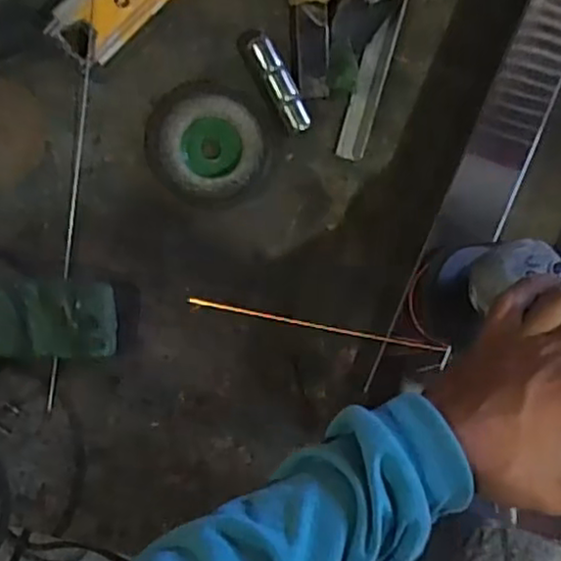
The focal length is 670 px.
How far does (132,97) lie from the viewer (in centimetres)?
53.2

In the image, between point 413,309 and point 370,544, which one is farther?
point 413,309

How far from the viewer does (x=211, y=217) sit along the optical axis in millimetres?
545

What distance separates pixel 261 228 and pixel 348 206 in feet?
0.246

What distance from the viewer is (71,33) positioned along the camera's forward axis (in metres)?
0.512

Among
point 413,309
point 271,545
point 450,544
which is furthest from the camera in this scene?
point 450,544

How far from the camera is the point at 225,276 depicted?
0.546 m

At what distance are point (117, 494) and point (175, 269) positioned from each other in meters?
0.190

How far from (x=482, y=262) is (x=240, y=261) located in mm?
194

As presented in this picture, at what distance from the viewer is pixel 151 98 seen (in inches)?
21.14

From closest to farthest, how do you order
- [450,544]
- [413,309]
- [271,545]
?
1. [271,545]
2. [413,309]
3. [450,544]

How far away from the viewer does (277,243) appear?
55.6cm

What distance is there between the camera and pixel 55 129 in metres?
0.524

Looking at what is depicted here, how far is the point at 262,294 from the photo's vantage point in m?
0.548

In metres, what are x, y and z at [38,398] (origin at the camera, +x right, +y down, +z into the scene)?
(-0.194, 0.095, 0.533)

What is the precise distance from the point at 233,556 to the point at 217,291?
268 mm

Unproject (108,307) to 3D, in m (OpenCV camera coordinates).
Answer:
(-0.131, 0.021, 0.510)

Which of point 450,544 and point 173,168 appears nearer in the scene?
point 173,168

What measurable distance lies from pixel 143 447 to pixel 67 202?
0.205 meters

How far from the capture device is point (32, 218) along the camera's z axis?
52.1cm

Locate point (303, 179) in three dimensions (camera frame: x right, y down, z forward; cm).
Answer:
(1.9, -8.3, 55.9)

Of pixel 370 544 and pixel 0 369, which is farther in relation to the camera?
pixel 0 369

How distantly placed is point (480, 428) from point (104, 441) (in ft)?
1.015
